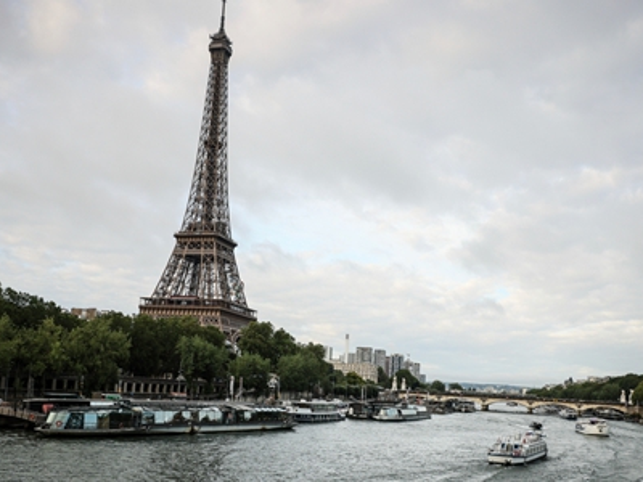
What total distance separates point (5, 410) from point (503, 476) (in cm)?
4000

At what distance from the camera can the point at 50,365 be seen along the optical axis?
238 feet

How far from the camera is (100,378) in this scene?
78432 millimetres

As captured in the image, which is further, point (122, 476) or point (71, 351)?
point (71, 351)

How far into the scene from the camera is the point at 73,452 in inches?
1758

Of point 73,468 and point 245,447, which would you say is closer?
point 73,468

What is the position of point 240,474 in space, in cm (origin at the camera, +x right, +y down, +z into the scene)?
(-478, 1380, 4061)

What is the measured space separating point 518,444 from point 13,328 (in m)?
57.2

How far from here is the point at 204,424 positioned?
6315 centimetres

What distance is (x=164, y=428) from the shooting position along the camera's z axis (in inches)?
2312

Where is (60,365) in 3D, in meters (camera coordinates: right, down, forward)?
(-26.94, 12.86, 71.54)

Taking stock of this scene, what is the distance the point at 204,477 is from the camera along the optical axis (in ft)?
127

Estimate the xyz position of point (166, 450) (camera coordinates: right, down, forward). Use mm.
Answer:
(-10951, 14831, 48804)

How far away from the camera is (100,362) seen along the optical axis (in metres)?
77.0

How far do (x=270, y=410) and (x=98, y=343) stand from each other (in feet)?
70.5

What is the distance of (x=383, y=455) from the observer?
5508 centimetres

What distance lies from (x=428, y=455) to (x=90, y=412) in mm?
27394

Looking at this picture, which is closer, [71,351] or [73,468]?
[73,468]

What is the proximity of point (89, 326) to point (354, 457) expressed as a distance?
1613 inches

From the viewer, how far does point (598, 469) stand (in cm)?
5261

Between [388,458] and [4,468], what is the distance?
27.8 m

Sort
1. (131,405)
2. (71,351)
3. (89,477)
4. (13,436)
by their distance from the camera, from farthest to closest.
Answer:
(71,351) > (131,405) > (13,436) > (89,477)

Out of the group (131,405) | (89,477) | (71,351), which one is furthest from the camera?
(71,351)
